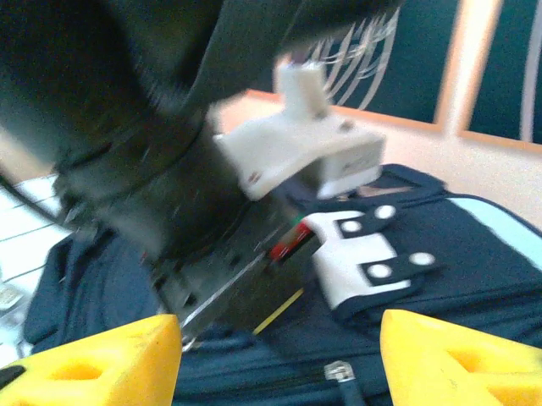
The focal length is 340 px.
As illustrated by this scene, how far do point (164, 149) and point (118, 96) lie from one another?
0.02 m

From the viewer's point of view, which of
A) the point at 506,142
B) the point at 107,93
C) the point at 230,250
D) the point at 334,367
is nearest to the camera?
the point at 107,93

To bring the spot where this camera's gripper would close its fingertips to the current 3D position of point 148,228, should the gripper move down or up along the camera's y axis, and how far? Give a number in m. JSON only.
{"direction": "up", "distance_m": 0.027}

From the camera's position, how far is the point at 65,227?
4.69 inches

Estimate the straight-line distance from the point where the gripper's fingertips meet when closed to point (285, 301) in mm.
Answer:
88

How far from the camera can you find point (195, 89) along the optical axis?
76mm

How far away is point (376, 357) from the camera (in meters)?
0.19

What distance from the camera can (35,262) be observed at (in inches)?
15.64

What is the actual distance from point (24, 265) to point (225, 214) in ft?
1.26

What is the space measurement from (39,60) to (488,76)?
0.50 metres

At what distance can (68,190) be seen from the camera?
108mm

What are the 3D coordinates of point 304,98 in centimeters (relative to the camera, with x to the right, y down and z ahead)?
(1.7, -5.4, 16.8)

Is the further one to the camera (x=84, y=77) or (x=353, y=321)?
(x=353, y=321)

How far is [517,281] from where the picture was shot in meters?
0.23

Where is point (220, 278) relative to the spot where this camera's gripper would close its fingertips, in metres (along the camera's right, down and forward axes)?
(-0.021, -0.007, 0.032)

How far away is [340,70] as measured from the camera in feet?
1.90

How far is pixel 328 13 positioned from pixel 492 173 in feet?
1.59

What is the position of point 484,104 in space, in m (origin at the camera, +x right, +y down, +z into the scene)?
(0.281, -0.134, 0.435)

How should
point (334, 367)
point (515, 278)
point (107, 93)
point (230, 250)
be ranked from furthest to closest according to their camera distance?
point (515, 278)
point (334, 367)
point (230, 250)
point (107, 93)

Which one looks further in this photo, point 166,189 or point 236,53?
point 166,189

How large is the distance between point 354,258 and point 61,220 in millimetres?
199

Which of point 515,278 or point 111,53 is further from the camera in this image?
point 515,278

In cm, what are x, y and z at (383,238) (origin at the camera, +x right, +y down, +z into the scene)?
(9.7, 2.7, 28.7)

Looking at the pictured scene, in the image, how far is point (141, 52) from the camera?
0.08 meters

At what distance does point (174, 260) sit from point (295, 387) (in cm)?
10.9

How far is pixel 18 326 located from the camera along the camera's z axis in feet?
1.01

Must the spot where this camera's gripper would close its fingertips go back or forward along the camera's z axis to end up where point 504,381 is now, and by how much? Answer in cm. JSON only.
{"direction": "back", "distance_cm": 3.6}
